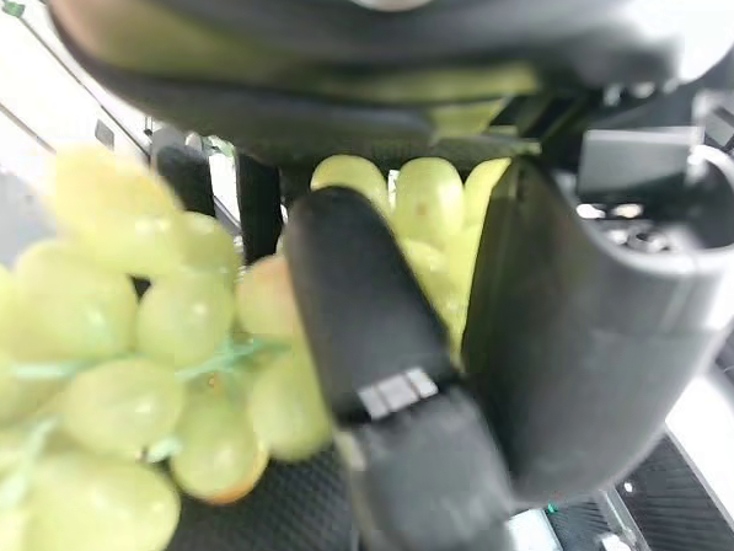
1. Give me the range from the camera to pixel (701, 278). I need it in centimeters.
about 4.7 centimeters
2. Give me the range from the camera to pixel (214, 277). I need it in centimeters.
about 8.8 centimeters
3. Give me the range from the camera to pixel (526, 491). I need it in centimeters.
about 6.8 centimeters
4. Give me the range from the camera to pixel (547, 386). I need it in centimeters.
about 6.2 centimeters
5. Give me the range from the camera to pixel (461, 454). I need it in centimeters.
about 5.8 centimeters
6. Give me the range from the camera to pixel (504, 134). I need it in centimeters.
about 6.4 centimeters
